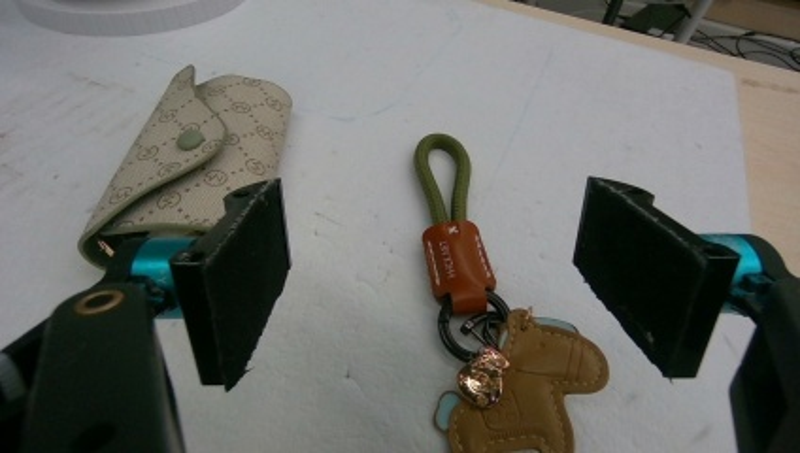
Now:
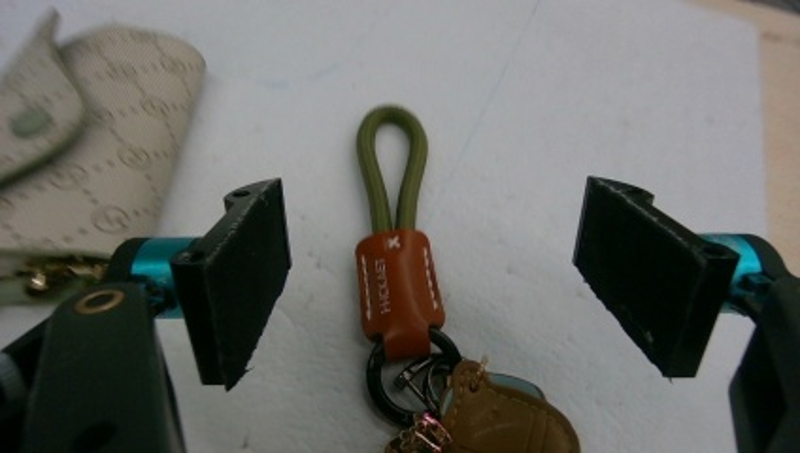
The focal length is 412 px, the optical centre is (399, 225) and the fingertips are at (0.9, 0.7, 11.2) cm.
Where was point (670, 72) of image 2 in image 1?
[663, 109]
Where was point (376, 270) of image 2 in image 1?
[441, 249]
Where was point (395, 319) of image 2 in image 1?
[458, 283]
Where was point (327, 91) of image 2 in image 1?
[386, 124]
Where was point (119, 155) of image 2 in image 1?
[246, 165]
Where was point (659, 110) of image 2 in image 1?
[655, 138]
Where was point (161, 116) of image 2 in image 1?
[269, 139]
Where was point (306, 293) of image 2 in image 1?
[384, 270]
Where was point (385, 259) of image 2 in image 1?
[447, 241]
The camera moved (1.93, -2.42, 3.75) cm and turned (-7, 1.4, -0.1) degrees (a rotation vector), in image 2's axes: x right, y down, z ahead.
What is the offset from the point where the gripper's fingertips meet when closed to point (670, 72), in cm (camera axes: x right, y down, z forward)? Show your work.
Same point in image 1: (663, 109)
Lens distortion: small
Without the rotation = (663, 109) rotated by (7, -1.4, 0.1) degrees = (660, 55)
Parallax in y = 55 − 72 = -17 px
Pixels from centre = 55 − 225 = -170 px
Depth = (focal length × move down − pixels from centre × move ahead) ÷ parallax = (412 × (-2.42) − (-170) × 3.75) ÷ (-17) = (-997.04 − (-637.5)) ÷ (-17) = -359.54 ÷ (-17) = 21.1 cm
Right of the camera ≈ 14.1 cm
Down from the camera ≈ -7.9 cm
From the fingertips = (right, down, depth) − fingertips = (14.1, -7.9, 21.1) − (0.9, 0.7, 11.2) = (13.2, -8.6, 9.9) cm
Between the fingers? no
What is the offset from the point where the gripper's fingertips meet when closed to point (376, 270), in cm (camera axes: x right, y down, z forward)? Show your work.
Same point in image 1: (441, 249)
Lens distortion: small
Without the rotation = (441, 249) rotated by (7, -1.4, 0.1) degrees = (431, 199)
Parallax in y = 199 − 270 = -71 px
Pixels from centre = 199 − 225 = -26 px
Depth = (focal length × move down − pixels from centre × move ahead) ÷ parallax = (412 × (-2.42) − (-26) × 3.75) ÷ (-71) = (-997.04 − (-97.5)) ÷ (-71) = -899.54 ÷ (-71) = 12.7 cm
Right of the camera = (x − centre x) × depth ÷ focal length = (376 − 399) × 12.7 ÷ 412 = -0.7 cm
Down from the camera = (y − centre y) × depth ÷ focal length = (270 − 225) × 12.7 ÷ 412 = 1.4 cm
From the fingertips = (right, down, depth) − fingertips = (-0.7, 1.4, 12.7) − (0.9, 0.7, 11.2) = (-1.6, 0.7, 1.5) cm
Between the fingers? maybe
